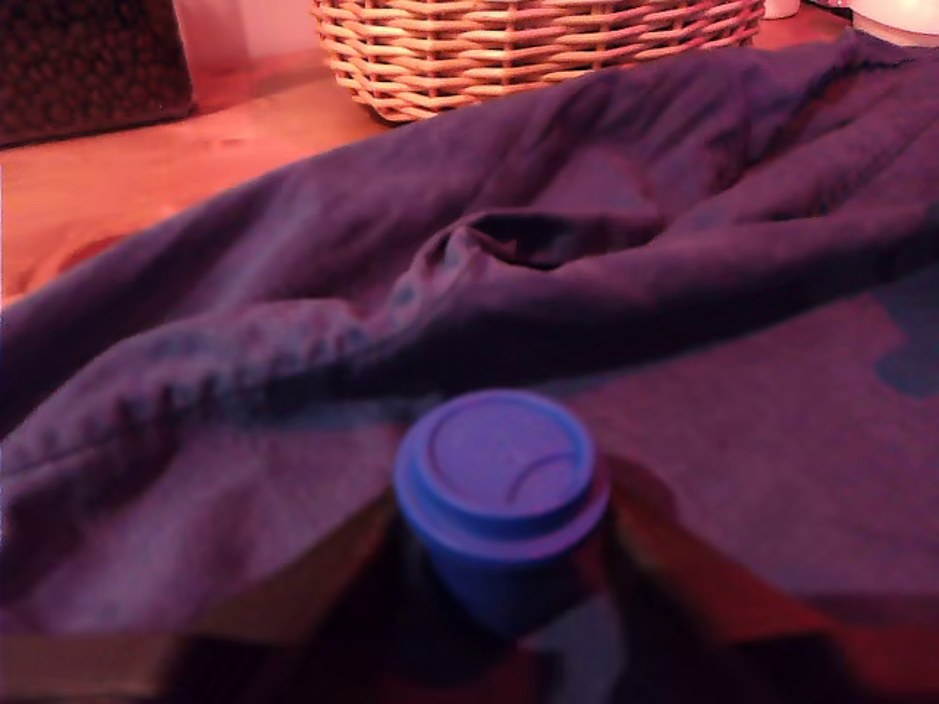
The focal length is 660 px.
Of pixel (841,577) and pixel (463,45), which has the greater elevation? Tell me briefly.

Pixel (463,45) is higher.

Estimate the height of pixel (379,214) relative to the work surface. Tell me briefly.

It's 3.0 centimeters up.

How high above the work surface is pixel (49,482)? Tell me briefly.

Its height is 2.0 centimeters.

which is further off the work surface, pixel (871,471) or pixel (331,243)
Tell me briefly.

Pixel (331,243) is higher.

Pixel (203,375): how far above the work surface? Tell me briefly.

Its height is 2.5 centimeters.

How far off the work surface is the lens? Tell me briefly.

The camera is at 12.1 centimeters.

